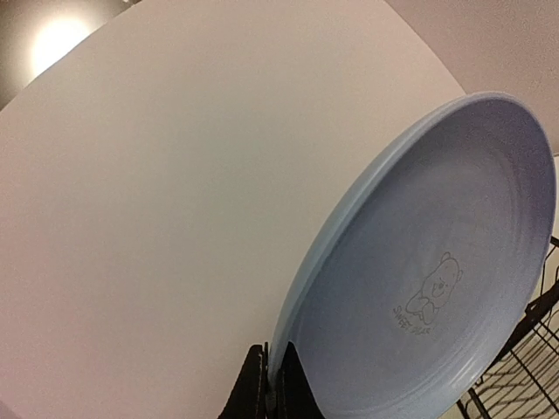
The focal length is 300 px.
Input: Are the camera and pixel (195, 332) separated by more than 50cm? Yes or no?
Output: No
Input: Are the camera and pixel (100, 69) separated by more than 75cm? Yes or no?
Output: No
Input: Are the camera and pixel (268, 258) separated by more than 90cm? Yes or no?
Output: No
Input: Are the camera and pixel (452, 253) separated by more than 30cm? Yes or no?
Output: No
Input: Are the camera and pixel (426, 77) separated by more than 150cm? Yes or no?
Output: No
